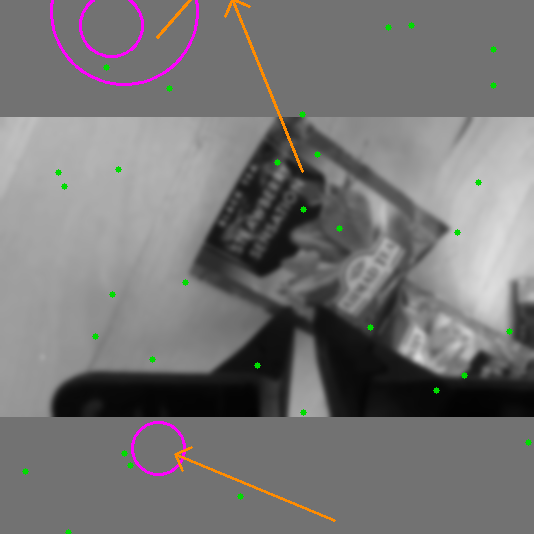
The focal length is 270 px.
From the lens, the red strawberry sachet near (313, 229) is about 9.5 centimetres away.
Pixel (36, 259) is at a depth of 8.8 centimetres.
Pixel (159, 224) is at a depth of 9.4 centimetres.
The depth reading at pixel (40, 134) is 8.5 centimetres.
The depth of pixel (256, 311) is 10.1 centimetres.
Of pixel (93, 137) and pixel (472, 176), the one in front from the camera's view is pixel (93, 137).
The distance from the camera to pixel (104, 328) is 9.4 centimetres.
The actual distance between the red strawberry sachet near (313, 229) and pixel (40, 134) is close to 9.3 centimetres.
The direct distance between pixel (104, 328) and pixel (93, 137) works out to 6.4 centimetres.
